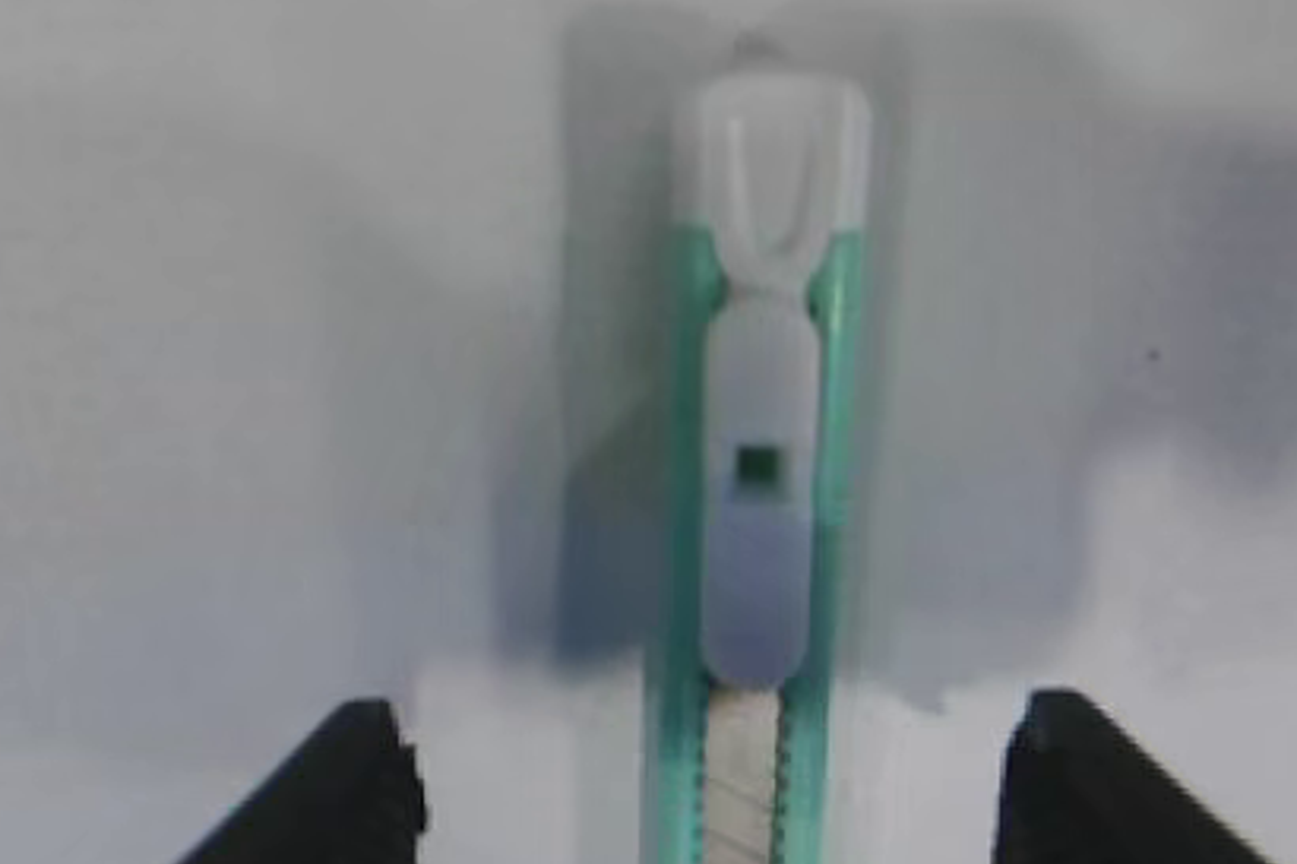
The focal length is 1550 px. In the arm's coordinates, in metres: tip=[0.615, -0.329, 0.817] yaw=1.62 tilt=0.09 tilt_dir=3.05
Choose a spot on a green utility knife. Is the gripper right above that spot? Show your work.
Green utility knife: at (776, 140)
Spot straight below the gripper: (695, 678)
Offset right in the image: about 0.006 m
Offset up in the image: about 0.045 m
Image right, in the arm's axes = (cos(yaw), sin(yaw)) = (cos(1.62), sin(1.62)) = (-0.049, 0.999)
Image up, in the arm's axes = (-sin(yaw), cos(yaw)) = (-0.999, -0.049)
Move = offset right * image right + offset up * image up = 0.006 * (-0.049, 0.999) + 0.045 * (-0.999, -0.049) = (-0.045, 0.004) m
Target = tip + move = (0.615, -0.329) + (-0.045, 0.004) = (0.570, -0.325) m
Length of the move = sqrt((-0.045)^2 + 0.004^2) = 0.045 m
Lined up (within 0.02 m)? 0.045 >= 0.02, so no
